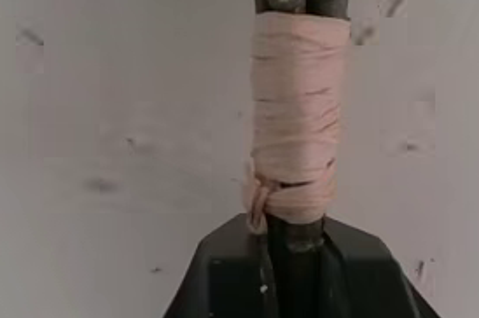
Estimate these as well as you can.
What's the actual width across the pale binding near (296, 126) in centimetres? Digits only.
1.0
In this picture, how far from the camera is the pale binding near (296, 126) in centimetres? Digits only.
8.2
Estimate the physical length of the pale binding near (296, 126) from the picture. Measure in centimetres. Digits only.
2.5
